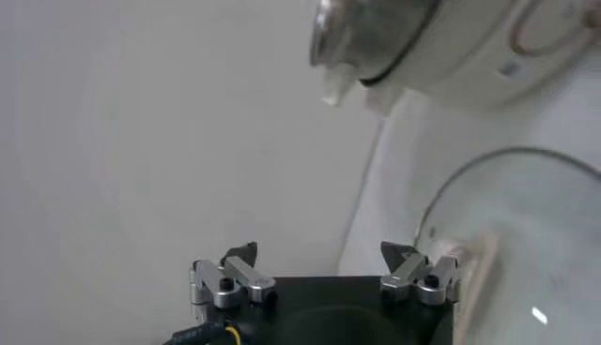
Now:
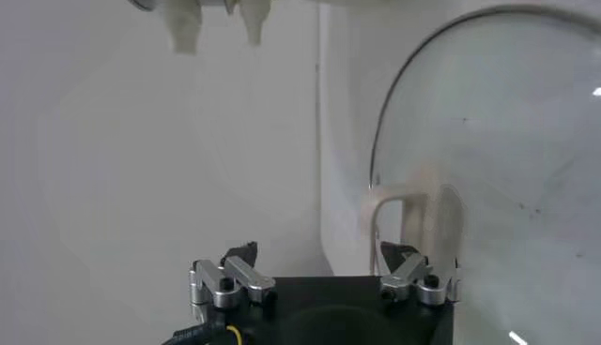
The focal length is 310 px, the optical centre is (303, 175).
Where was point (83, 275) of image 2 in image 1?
[128, 236]
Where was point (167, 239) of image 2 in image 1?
[210, 227]
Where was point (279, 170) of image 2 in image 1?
[323, 197]
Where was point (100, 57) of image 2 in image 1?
[217, 67]
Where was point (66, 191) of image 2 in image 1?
[145, 162]
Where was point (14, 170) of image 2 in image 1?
[113, 132]
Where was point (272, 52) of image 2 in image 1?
[350, 103]
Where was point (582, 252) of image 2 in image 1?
[585, 307]
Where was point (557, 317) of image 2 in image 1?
out of view
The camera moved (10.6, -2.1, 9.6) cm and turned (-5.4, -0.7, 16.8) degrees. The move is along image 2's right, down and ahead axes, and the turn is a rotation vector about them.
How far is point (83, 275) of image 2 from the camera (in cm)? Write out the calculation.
Match in image 1: (128, 236)
Lens distortion: small
With the camera's turn undone = (128, 236) rotated by (5.4, 0.7, -16.8) degrees = (157, 252)
Disparity in x = 157 - 83 = 74 px
Pixels from centre = 157 - 303 = -146 px
Depth = (focal length * move right - pixels from centre * move ahead) / disparity = (310 * 10.6 - (-146) * 9.6) / 74 = (3286 - (-1401.6)) / 74 = 4687.6 / 74 = 63.3 cm
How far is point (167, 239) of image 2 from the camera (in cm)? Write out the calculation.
Match in image 1: (210, 227)
Lens distortion: small
With the camera's turn undone = (210, 227) rotated by (5.4, 0.7, -16.8) degrees = (230, 221)
Disparity in x = 230 - 167 = 63 px
Pixels from centre = 230 - 303 = -73 px
Depth = (focal length * move right - pixels from centre * move ahead) / disparity = (310 * 10.6 - (-73) * 9.6) / 63 = (3286 - (-700.8)) / 63 = 3986.8 / 63 = 63.3 cm
